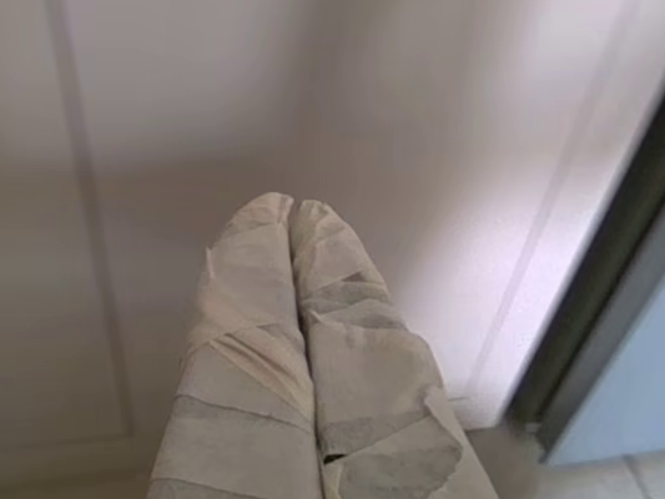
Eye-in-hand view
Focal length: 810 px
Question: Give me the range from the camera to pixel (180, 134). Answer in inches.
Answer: 27

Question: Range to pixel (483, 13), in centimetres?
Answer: 66

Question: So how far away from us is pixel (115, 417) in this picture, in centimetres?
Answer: 99

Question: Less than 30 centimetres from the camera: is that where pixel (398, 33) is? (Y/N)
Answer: N

